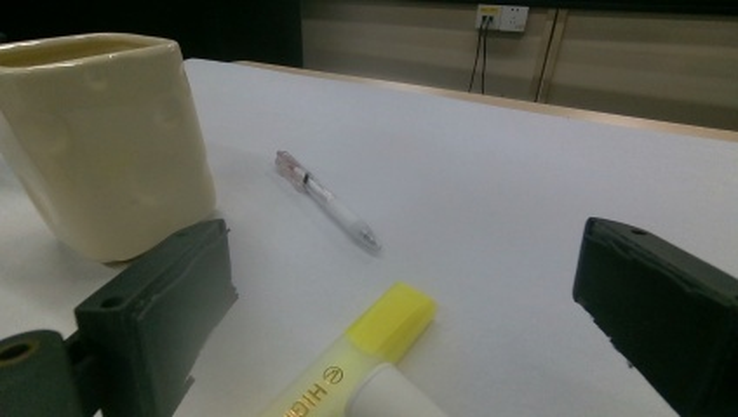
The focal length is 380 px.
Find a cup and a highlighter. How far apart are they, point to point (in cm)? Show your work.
Cup: at (103, 148), depth ~ 17.6 cm
Highlighter: at (352, 384), depth ~ 13.6 cm
Offset in the image plane ~ 15.0 cm
Depth offset = 17.6 - 13.6 = 4.0 cm
Distance = sqrt(offset in the image plane**2 + depth offset**2) = sqrt(15.0**2 + 4.0**2) = 15.5 cm
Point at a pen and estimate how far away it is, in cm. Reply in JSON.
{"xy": [293, 171], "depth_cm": 28.9}
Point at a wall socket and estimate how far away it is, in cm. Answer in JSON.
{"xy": [516, 19], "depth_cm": 131.4}
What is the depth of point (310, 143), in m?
0.346
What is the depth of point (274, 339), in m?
0.170
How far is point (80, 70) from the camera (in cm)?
16.0
